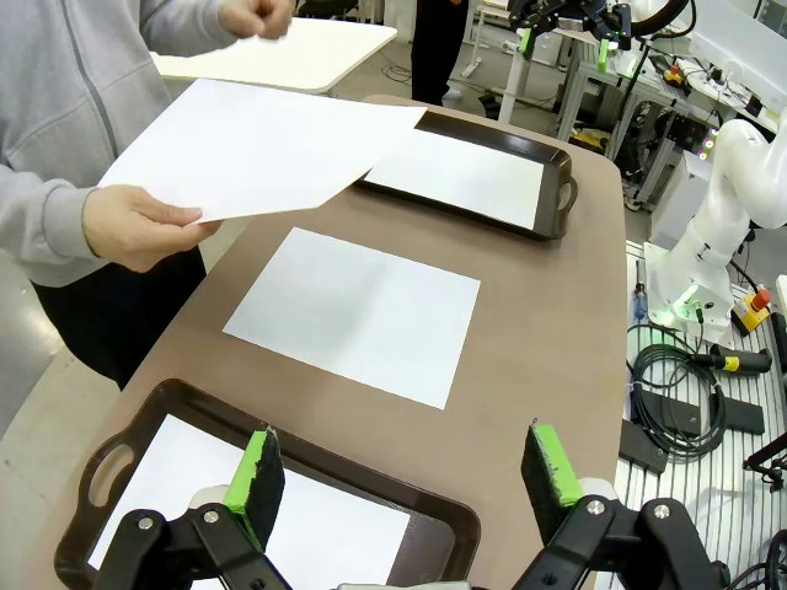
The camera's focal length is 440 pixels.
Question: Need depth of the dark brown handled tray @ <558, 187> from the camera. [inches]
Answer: Around 30.6in

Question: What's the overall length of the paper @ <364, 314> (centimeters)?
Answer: Around 29.2cm

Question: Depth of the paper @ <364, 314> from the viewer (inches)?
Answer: Around 22.8in

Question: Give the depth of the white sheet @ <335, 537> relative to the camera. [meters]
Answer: Around 0.401m

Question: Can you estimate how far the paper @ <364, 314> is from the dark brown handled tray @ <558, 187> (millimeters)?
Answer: Around 463mm

